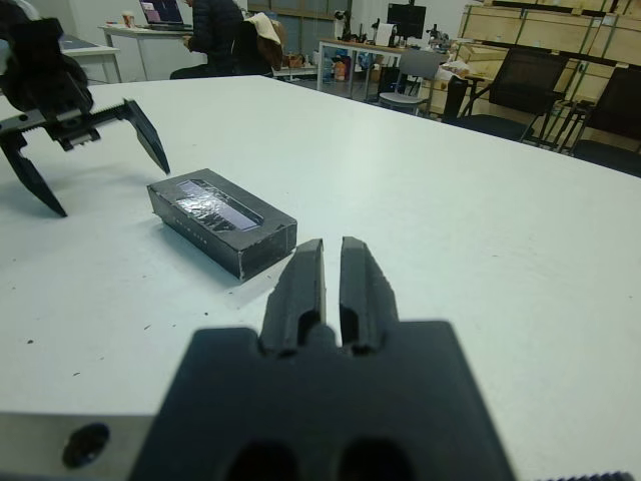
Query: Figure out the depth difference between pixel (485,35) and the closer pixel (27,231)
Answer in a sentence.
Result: Depth-wise, pixel (485,35) exceeds pixel (27,231) by 271 centimeters.
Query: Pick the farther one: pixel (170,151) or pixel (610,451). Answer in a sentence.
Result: Measured from the camera, the farther of pixel (170,151) and pixel (610,451) is pixel (170,151).
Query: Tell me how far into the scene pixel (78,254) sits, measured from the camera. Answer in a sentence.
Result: The depth of pixel (78,254) is 21 centimeters.
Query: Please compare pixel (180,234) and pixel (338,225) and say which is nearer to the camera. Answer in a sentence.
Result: Of pixel (180,234) and pixel (338,225), the shallower in depth is pixel (180,234).
